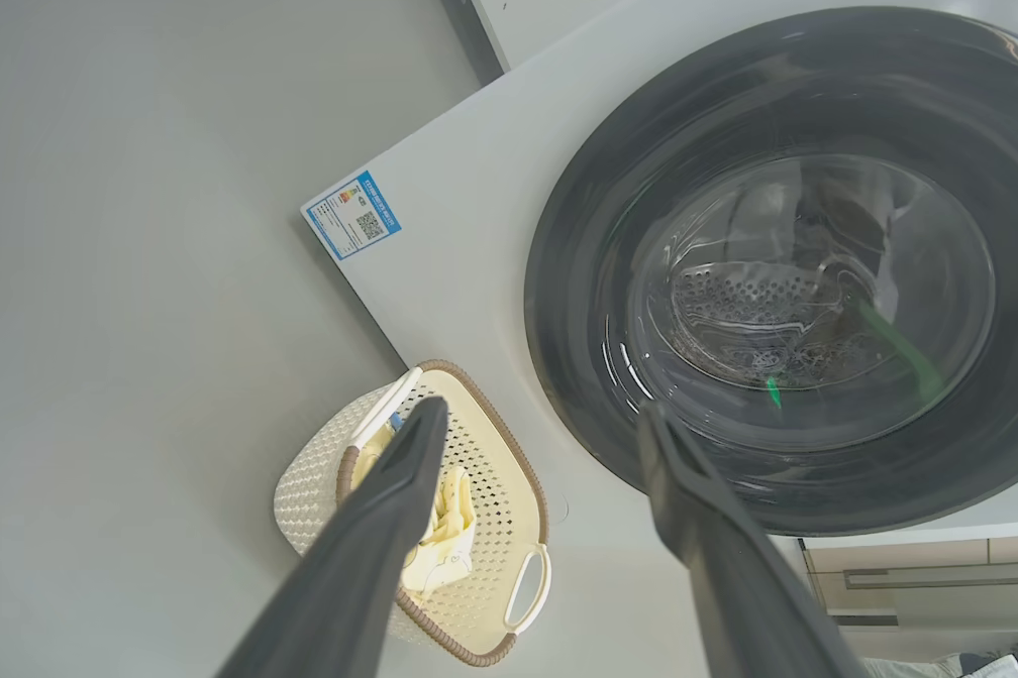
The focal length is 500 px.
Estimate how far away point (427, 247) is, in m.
0.494
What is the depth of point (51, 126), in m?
0.429
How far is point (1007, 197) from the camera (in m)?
0.339
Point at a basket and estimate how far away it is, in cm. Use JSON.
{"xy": [457, 617], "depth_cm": 56.6}
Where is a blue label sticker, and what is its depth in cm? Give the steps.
Pixel: (350, 214)
Opposite edges: (335, 189), (368, 245)
Span in pixels = √((368 - 335)² + (245 - 189)²) = 65 px
Actual span ≈ 6.2 cm
Depth = focal length × actual span / span in pixels = 500 × 6.2 / 65 = 47.7 cm
